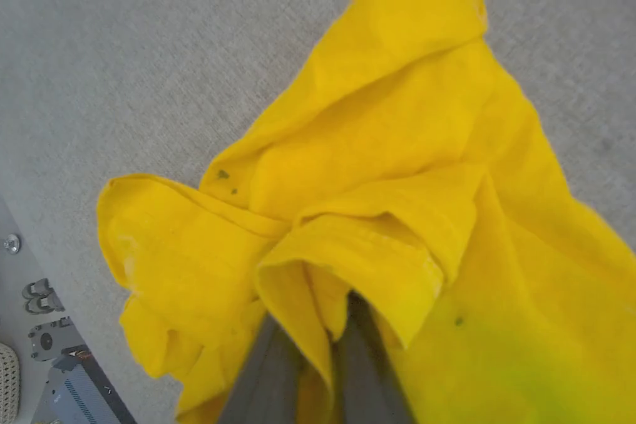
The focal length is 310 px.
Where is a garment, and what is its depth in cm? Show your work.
Location: (406, 156)
Opposite edges: (98, 225), (608, 225)
Size in the image = 608 - 98 = 510 px
Physical size ≈ 16.3 cm
Distance from the camera = focal length × physical size / size in the image = 310 × 16.3 / 510 = 9.9 cm
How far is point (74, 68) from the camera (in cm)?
15.7
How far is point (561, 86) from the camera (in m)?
0.093
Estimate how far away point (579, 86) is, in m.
0.092
